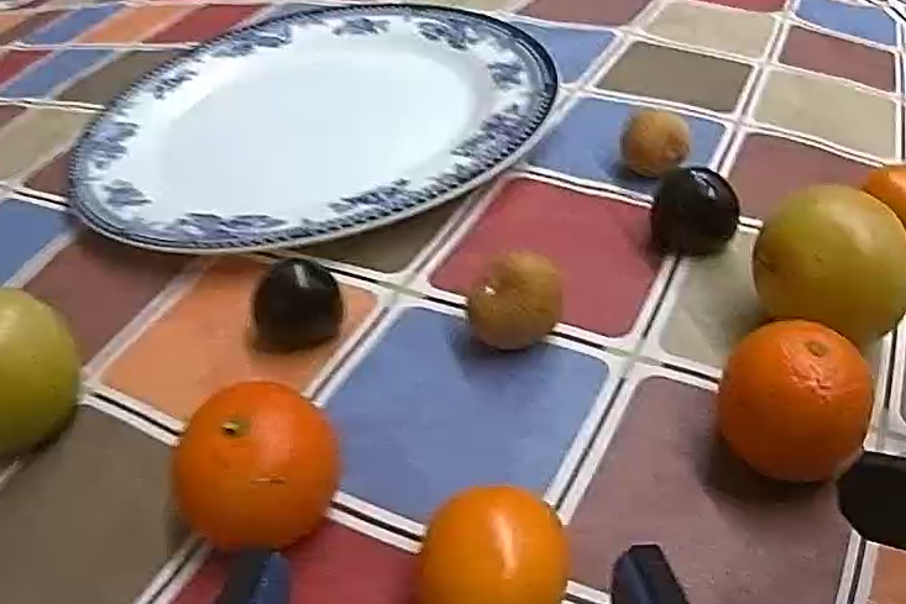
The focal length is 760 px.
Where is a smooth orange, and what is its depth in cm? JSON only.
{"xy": [496, 546], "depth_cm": 14.5}
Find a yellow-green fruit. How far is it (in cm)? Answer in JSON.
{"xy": [1, 351], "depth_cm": 18.4}
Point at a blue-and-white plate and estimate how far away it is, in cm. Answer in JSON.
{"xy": [324, 122], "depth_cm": 31.7}
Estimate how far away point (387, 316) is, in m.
0.232
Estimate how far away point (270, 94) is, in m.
0.341
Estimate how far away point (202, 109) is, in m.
0.339
